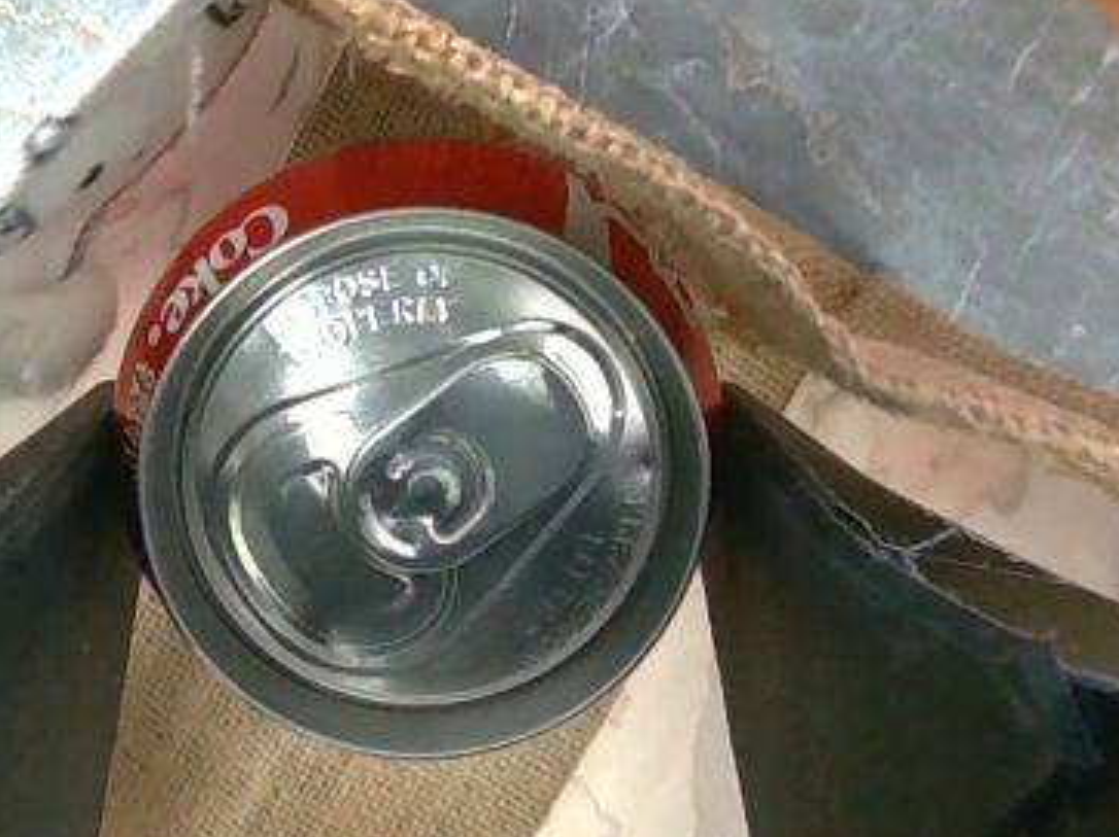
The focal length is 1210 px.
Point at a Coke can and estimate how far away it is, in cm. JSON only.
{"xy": [378, 375], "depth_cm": 11.5}
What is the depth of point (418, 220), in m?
0.12
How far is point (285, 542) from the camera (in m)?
0.12
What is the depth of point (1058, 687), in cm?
6.3
